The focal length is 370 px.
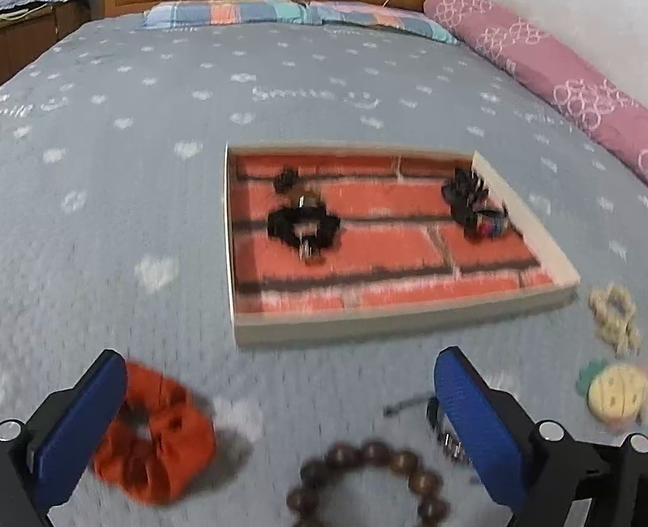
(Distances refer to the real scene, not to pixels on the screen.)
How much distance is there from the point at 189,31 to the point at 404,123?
35.97 inches

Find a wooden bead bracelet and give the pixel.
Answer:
(367, 508)

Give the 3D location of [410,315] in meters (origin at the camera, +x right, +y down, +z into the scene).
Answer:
(0.063, 0.037, 0.266)

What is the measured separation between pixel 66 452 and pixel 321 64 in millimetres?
910

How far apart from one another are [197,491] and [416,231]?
30.7 centimetres

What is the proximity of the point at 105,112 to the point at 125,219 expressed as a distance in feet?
1.072

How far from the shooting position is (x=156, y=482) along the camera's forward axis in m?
0.166

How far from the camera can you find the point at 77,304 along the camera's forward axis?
0.841ft

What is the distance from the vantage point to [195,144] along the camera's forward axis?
45.9 cm

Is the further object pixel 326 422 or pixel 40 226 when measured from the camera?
pixel 40 226

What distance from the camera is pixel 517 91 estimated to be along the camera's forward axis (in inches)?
36.67

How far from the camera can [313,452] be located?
8.43 inches

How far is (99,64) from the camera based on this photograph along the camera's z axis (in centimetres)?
73.1

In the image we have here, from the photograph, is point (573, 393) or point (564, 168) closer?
point (573, 393)

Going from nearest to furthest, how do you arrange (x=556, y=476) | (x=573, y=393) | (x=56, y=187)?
(x=556, y=476), (x=573, y=393), (x=56, y=187)

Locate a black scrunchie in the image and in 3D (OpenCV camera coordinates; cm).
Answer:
(303, 226), at (-1.9, -3.5, 34.7)

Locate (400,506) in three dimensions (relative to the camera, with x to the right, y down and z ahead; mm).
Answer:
(52, 149, 194)

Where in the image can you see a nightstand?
(6, 37)

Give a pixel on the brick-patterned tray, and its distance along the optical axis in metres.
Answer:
(376,320), 0.260 metres

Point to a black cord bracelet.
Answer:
(443,429)

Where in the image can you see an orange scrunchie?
(151, 444)

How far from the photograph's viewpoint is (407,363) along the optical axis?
0.886 ft

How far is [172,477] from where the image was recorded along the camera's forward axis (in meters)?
0.170
